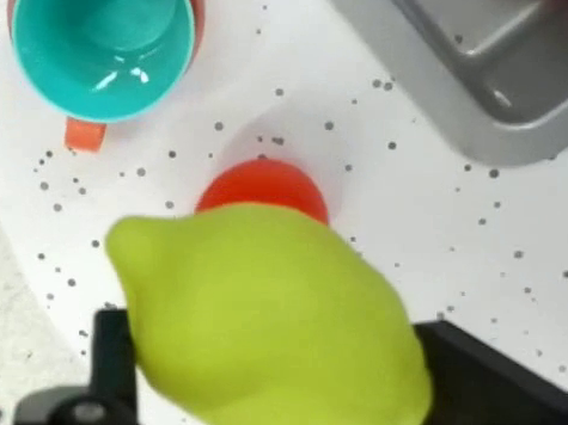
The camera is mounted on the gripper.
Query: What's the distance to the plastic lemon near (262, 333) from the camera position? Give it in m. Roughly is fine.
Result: 0.14 m
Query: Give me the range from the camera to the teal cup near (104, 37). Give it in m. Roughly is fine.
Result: 0.29 m
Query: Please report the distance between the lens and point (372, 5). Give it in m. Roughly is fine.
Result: 0.30 m
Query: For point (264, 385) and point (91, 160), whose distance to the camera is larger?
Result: point (91, 160)
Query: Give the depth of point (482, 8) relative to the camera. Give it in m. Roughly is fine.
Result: 0.36 m
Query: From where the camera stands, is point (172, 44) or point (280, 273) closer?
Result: point (280, 273)
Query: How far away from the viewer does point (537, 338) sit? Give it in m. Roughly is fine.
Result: 0.35 m
